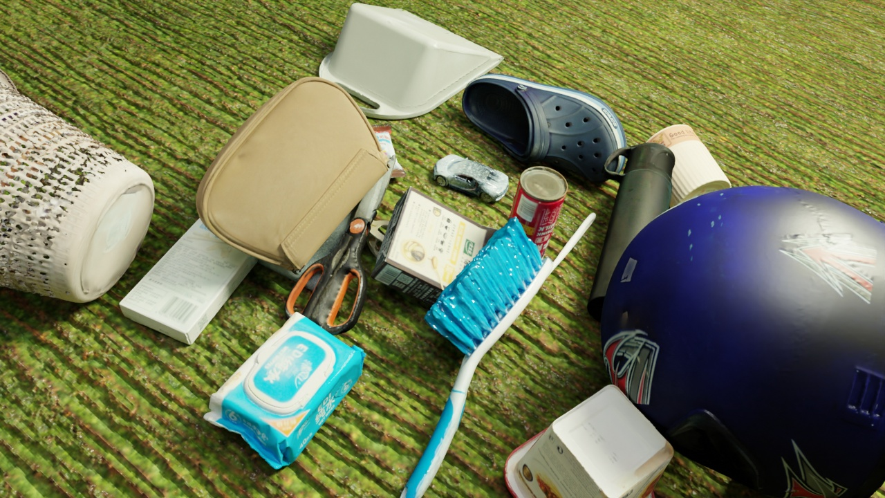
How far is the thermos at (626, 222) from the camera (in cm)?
76.8
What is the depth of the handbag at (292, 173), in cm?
69.0
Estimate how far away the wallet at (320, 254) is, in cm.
73.5
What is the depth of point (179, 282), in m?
0.691
